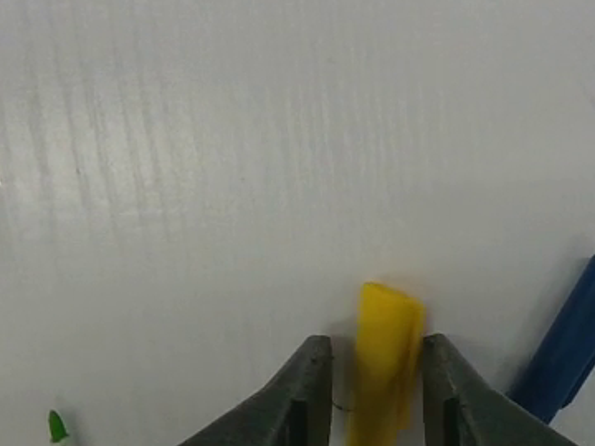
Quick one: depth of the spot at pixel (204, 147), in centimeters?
Around 14.7 centimeters.
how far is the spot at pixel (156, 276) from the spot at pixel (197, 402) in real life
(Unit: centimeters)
They're about 3.2 centimeters apart.
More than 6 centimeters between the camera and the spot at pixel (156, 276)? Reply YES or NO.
YES.
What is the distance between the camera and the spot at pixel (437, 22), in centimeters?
Approximately 13.5 centimeters.
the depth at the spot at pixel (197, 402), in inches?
Depth: 6.1 inches.
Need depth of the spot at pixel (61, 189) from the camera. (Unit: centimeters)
Its depth is about 15.3 centimeters.
